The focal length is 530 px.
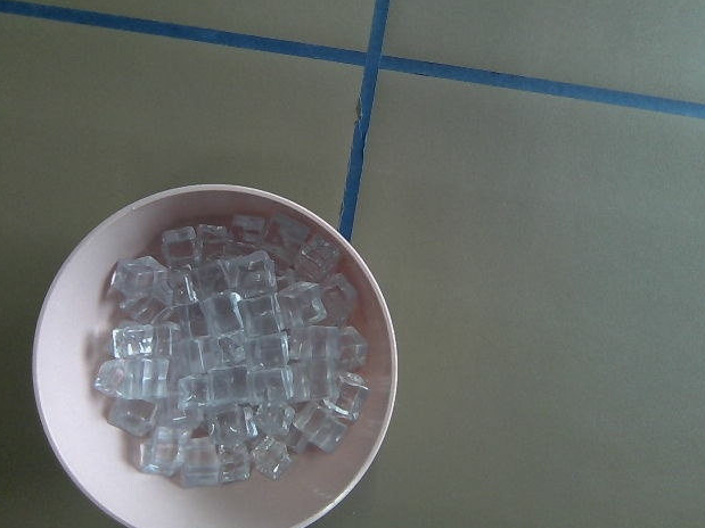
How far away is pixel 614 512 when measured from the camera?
386 millimetres

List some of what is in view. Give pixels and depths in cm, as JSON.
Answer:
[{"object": "ice", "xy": [235, 353], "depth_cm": 33.0}, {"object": "bowl", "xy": [57, 331], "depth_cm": 30.4}]

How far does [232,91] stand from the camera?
15.23 inches

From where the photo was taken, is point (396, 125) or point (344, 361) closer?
point (344, 361)

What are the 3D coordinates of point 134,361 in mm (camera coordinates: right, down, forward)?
(-136, 61, 331)

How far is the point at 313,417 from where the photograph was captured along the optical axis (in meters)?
0.34

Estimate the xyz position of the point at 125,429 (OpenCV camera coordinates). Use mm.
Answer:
(-145, 106, 339)

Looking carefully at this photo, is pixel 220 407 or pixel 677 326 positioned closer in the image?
pixel 220 407

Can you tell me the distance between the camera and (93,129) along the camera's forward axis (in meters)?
0.39

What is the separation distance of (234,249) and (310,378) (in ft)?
0.31

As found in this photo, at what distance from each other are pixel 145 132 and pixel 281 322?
182 mm

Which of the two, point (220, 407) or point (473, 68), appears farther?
point (473, 68)

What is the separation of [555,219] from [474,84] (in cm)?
11.5

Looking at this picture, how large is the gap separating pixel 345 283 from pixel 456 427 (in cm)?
14.4

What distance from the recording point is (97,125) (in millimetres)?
389

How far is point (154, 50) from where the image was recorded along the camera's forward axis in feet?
1.27

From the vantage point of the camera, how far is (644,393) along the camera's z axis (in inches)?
15.17

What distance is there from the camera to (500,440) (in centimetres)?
38.7
